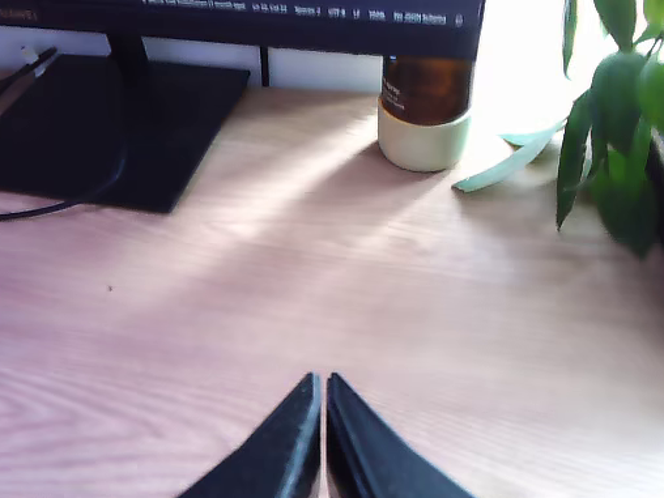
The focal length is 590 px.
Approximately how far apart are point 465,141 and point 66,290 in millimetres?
278

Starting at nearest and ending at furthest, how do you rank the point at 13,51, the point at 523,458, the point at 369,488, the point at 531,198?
1. the point at 369,488
2. the point at 523,458
3. the point at 531,198
4. the point at 13,51

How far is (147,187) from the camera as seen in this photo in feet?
1.329

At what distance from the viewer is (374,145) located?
440 millimetres

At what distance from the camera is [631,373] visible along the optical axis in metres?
0.296

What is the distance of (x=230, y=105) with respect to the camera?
469mm

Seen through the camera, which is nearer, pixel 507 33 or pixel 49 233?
pixel 49 233

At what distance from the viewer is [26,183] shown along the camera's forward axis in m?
0.413

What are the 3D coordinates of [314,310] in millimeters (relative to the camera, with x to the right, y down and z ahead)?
(-10, 35, 332)

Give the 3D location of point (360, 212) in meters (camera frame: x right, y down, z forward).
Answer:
(0.018, -0.024, 0.389)

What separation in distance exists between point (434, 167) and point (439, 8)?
0.131 meters

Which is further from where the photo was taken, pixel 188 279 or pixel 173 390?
pixel 188 279

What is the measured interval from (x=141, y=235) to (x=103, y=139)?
0.109 meters

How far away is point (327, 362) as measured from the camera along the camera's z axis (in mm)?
307

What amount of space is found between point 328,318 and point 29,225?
0.713ft

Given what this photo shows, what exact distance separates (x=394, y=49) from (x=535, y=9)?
0.176m

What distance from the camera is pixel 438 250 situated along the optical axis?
36.2cm

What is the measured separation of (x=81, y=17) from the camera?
352 mm

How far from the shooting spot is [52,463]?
0.895 ft

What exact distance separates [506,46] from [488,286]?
21.6 centimetres

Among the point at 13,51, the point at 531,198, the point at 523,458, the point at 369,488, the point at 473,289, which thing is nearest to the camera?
the point at 369,488

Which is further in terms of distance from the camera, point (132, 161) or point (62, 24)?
point (132, 161)

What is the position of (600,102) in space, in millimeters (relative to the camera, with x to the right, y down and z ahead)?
(149, -81, 337)
